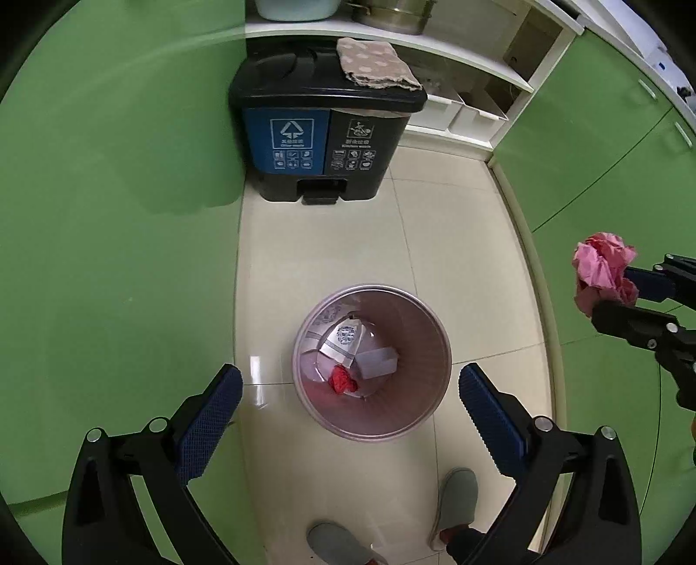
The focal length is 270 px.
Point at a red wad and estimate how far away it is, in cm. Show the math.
Pixel: (344, 379)
Edges: (332, 370), (349, 392)
Size in pixels = sqrt((349 - 332)^2 + (392 - 370)^2) = 28 px
Real size ≈ 5.4 cm
Distance from the camera = focal length * real size / size in pixels = 270 * 5.4 / 28 = 52.1 cm
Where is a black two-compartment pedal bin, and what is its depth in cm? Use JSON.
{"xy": [326, 130], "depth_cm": 49.0}
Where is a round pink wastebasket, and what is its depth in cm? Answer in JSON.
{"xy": [372, 363], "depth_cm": 51.1}
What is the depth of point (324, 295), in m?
0.654
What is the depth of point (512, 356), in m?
0.683
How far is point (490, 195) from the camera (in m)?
0.875
